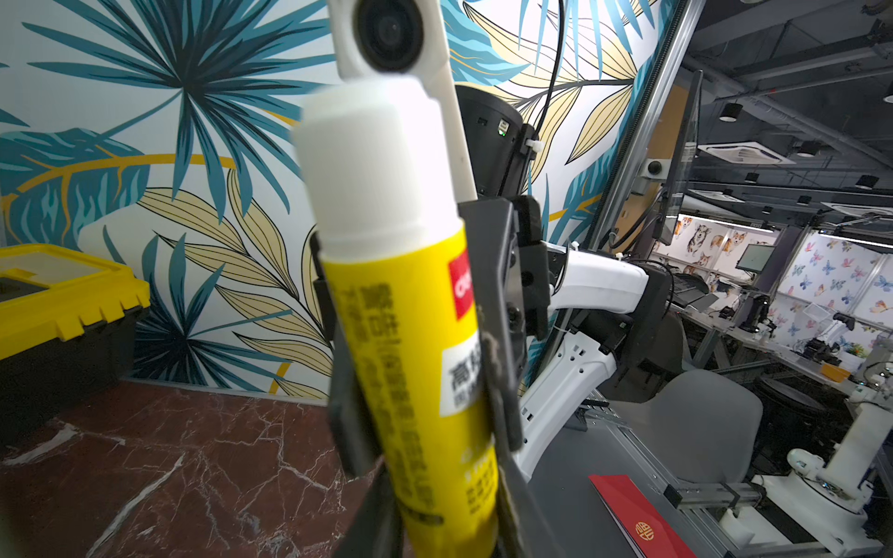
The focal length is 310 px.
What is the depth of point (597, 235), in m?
0.658
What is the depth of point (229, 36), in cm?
46.1
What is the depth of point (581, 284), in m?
0.303
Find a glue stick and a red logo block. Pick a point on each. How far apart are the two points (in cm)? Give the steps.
Glue stick: pixel (370, 144), depth ~ 4.0 cm
Red logo block: pixel (460, 270), depth ~ 5.0 cm
Difference across the image ~ 1.9 cm
Depth difference = 5.0 - 4.0 = 1.0 cm
Total distance = sqrt(difference across the image**2 + depth difference**2) = sqrt(1.9**2 + 1.0**2) = 2.1 cm
